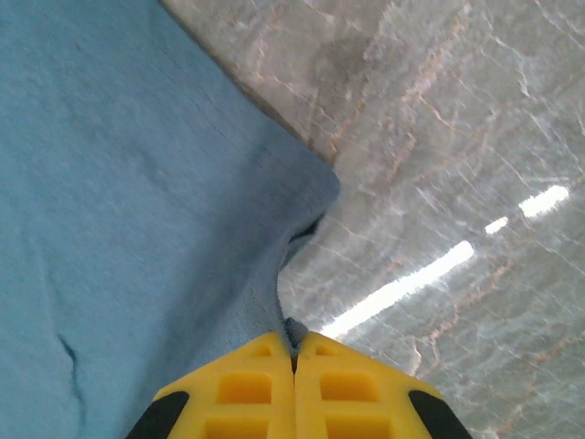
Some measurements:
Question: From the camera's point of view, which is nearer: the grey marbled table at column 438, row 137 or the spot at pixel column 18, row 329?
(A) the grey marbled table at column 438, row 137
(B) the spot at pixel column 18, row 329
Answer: A

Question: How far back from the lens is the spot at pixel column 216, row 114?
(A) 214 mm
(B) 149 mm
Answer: B

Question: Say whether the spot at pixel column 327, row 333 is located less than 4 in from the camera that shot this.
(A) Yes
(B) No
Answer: B

